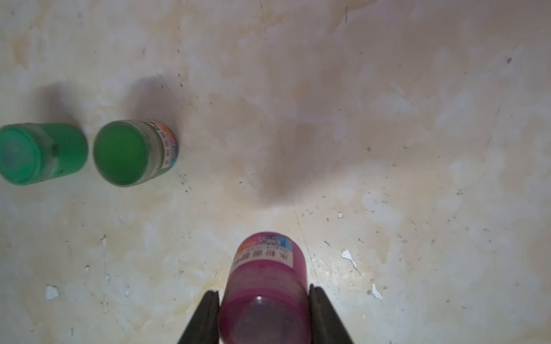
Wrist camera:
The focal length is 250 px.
[INFO] the spot at pixel (327,27) z-depth: 14.0 cm
[INFO] distance from camera to the spot at pixel (440,160): 14.6 cm
[INFO] dist the spot at pixel (389,233) to the spot at pixel (243,235): 8.9 cm
[INFO] depth at the spot at pixel (330,255): 16.1 cm
